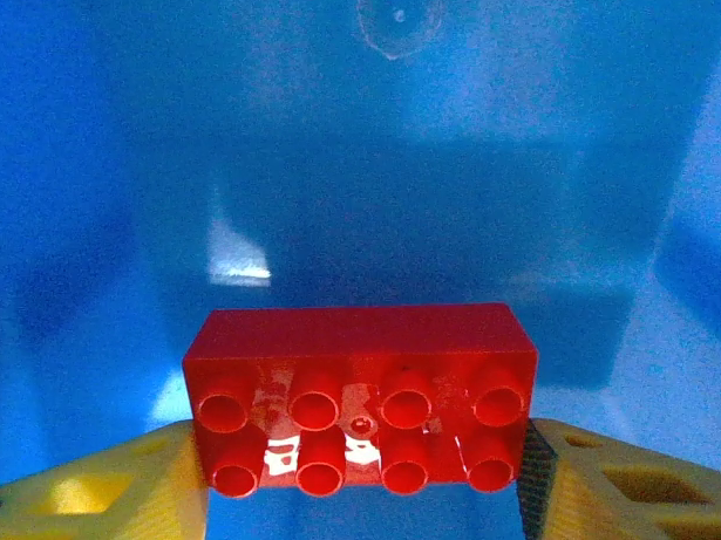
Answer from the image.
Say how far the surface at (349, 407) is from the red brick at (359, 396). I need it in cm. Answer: 0.3
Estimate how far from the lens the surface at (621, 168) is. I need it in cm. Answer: 10.0
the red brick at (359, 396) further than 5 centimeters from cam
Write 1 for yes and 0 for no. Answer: 1
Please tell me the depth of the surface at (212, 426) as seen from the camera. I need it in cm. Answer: 8.1
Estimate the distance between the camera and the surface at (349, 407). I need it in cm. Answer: 8.5
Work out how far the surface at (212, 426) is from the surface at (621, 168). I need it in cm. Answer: 9.9
